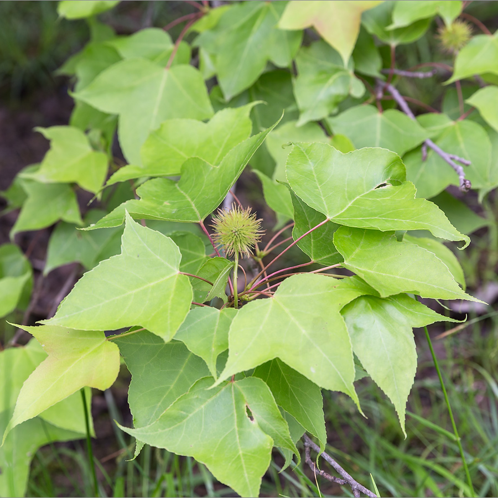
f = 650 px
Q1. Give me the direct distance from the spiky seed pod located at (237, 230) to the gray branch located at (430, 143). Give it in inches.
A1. 7.2

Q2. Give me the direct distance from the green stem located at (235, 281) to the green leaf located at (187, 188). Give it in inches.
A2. 2.4

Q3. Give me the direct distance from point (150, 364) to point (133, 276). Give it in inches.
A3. 2.0

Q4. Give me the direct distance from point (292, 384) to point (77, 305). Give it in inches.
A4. 4.5

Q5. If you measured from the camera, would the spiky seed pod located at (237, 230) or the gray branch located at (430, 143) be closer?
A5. spiky seed pod

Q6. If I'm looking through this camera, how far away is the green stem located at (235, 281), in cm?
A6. 33.3

